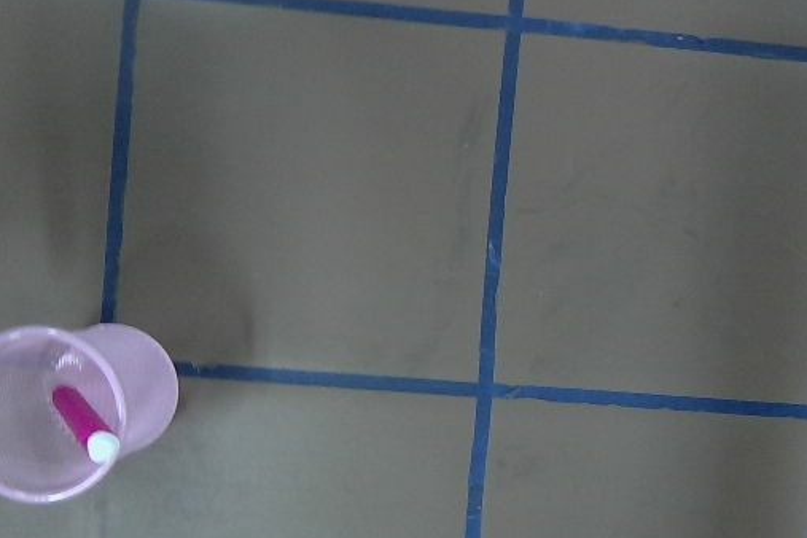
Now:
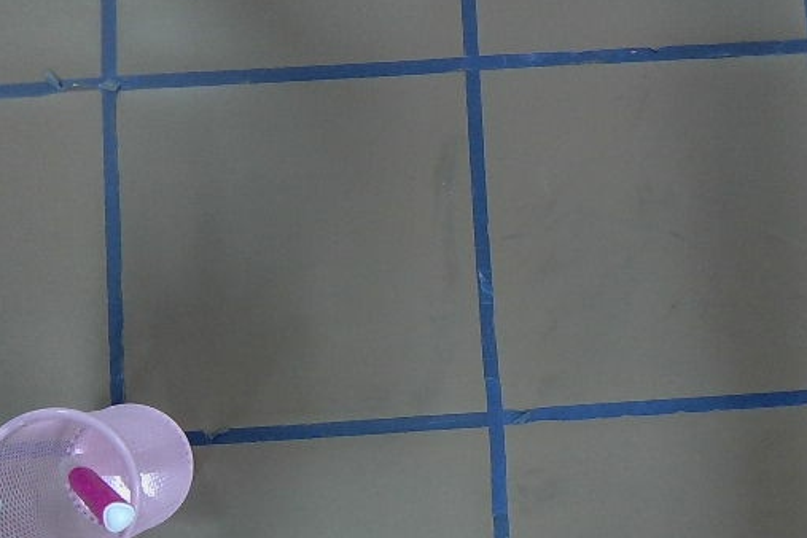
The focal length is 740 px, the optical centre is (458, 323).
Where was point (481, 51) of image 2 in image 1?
[525, 12]
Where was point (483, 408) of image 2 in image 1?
[474, 378]
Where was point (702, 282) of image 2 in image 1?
[709, 284]
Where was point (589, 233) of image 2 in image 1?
[606, 218]
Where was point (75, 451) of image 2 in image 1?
[61, 366]
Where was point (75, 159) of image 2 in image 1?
[88, 62]
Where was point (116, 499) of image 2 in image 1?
[102, 427]
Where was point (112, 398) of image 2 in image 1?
[102, 316]
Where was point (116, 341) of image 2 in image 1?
[112, 259]
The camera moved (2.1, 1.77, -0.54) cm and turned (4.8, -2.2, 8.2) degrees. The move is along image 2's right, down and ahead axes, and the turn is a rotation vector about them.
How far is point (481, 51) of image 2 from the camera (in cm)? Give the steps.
Same point in image 1: (525, 12)
Lens distortion: small
With the camera's turn undone = (525, 12) rotated by (-4.8, 2.2, -8.2) degrees = (512, 74)
Disparity in x = 512 - 481 = 31 px
Pixels from centre = 512 - 458 = 54 px
Depth = (focal length × move right - pixels from centre × move ahead) / disparity = (740 × 2.1 - 54 × (-0.54)) / 31 = (1554 - (-29.16)) / 31 = 1583.16 / 31 = 51.1 cm
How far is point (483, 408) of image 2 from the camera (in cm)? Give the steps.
Same point in image 1: (474, 378)
Lens distortion: small
With the camera's turn undone = (474, 378) rotated by (-4.8, 2.2, -8.2) degrees = (515, 436)
Disparity in x = 515 - 483 = 32 px
Pixels from centre = 515 - 458 = 57 px
Depth = (focal length × move right - pixels from centre × move ahead) / disparity = (740 × 2.1 - 57 × (-0.54)) / 32 = (1554 - (-30.78)) / 32 = 1584.78 / 32 = 49.5 cm
